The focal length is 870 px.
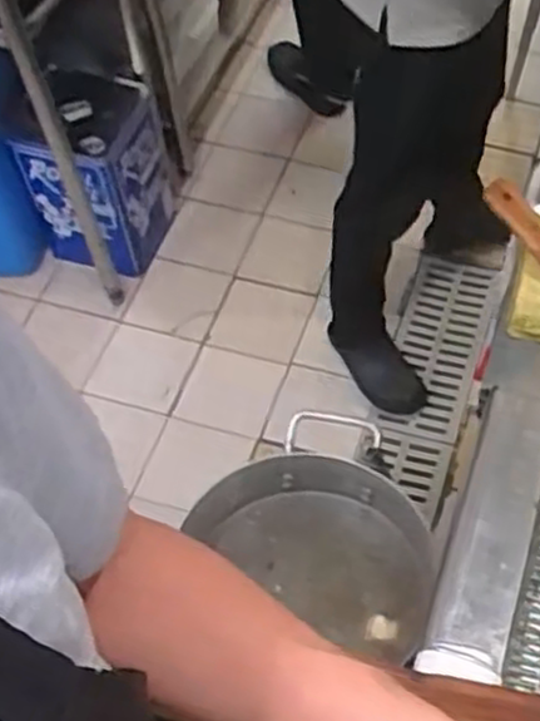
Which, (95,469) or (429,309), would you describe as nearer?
(95,469)

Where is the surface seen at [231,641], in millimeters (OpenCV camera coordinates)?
(-21, 151, 457)

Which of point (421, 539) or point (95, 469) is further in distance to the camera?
point (421, 539)

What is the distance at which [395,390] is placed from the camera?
1.866m

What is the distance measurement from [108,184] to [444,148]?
2.274 ft

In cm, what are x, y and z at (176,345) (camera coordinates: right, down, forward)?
(-19.8, -2.4, 195.0)

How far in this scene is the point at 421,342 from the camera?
1899 mm

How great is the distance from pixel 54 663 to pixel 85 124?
1733mm

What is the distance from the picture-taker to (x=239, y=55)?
252.4 cm

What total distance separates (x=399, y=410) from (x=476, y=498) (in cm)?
99.5

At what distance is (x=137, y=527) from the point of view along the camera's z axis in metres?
0.488

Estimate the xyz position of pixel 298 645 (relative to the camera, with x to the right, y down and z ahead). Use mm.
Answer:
(16, 153, 454)

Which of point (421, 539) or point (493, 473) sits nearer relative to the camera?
point (493, 473)

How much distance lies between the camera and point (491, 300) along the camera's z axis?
188.3 cm

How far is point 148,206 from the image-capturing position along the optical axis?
201.4 cm

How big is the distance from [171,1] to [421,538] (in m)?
1.624

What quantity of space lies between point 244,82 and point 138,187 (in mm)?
679

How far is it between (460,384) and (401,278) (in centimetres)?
32.5

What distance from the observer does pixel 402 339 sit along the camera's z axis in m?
1.911

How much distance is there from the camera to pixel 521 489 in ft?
2.807

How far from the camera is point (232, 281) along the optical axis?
6.680 feet

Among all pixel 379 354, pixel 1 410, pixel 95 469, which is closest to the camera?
pixel 1 410

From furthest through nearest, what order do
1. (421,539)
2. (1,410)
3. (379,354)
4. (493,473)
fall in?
(379,354), (421,539), (493,473), (1,410)
